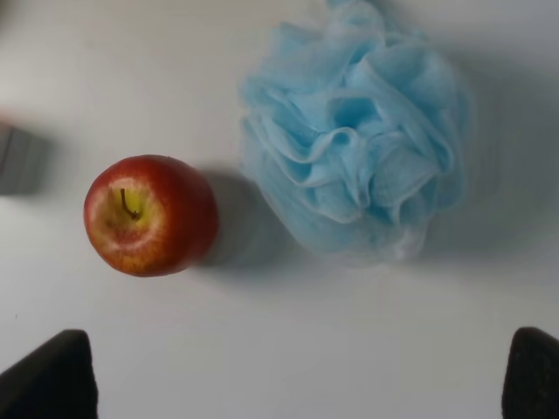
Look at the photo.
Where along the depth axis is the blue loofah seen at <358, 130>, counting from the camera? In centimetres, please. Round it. About 28 cm
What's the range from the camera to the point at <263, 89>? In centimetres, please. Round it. About 30 cm
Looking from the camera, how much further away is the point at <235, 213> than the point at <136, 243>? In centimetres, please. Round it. About 6 cm
